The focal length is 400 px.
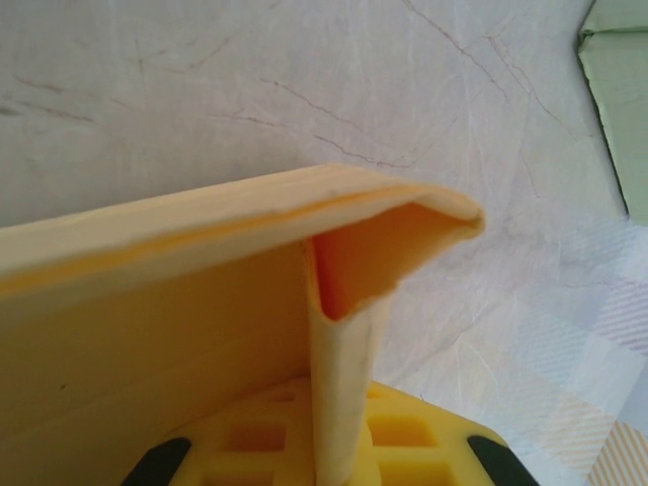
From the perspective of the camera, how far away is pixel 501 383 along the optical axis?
6.44 inches

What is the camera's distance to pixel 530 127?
10.3 cm

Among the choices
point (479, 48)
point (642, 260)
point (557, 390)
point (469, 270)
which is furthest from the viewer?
point (642, 260)

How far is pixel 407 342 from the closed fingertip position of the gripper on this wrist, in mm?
25

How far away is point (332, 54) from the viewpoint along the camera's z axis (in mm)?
60

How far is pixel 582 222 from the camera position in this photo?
6.20 inches

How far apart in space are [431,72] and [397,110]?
0.034ft

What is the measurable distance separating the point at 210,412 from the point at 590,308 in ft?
0.72

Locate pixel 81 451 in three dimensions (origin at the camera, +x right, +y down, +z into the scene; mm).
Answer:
(-40, 35, 67)

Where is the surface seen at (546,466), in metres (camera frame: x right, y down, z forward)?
(0.174, 0.170, 0.302)

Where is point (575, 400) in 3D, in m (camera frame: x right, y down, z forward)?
(0.186, 0.113, 0.285)

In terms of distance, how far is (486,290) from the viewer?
121 mm

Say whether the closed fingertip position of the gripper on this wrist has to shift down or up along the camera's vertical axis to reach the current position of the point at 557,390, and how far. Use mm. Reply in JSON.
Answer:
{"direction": "down", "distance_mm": 53}

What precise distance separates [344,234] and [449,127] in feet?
0.11

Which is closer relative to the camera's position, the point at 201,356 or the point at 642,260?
the point at 201,356

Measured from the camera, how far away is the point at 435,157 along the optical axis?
82 mm

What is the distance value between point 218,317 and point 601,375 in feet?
1.18

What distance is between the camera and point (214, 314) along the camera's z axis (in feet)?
0.24

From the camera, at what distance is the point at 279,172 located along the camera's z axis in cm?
6.4

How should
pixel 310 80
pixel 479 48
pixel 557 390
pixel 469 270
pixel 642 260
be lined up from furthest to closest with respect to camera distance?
pixel 642 260 → pixel 557 390 → pixel 469 270 → pixel 479 48 → pixel 310 80

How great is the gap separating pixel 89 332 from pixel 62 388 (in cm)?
1.0

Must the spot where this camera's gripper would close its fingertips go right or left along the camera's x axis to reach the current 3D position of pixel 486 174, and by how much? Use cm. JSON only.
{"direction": "right", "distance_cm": 4.0}

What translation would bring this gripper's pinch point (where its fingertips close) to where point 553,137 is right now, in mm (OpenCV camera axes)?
(66, -66, 21)

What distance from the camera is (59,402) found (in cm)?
6.2

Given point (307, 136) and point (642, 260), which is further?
point (642, 260)

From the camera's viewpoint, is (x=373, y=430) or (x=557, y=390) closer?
(x=373, y=430)

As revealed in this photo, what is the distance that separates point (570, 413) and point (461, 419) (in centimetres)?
29.1
